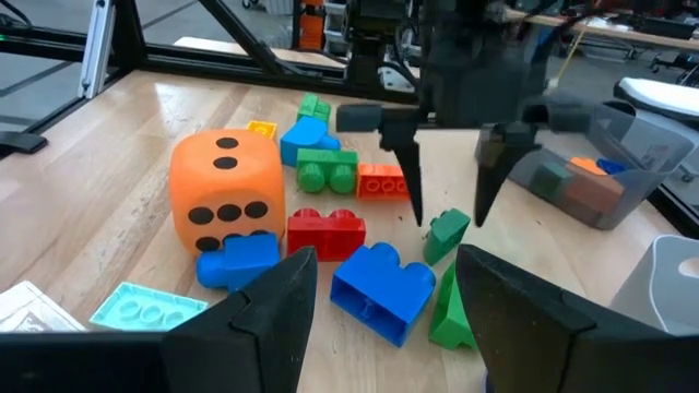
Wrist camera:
[request] If the centre marker had to be moved to sit on the orange die seen at x=226, y=175, should the marker go right or left?
A) right
B) left
[reply] B
[request] To approach the blue block seen at x=379, y=290 from the side away from the orange die seen at x=226, y=175, do I come in from the right or left, in the camera view?
A) left
B) right
[reply] B
[request] Suppose the grey bin seen at x=668, y=298 gets nudged to the left in the picture; would it end up more centred?
A) yes
B) no
[reply] A
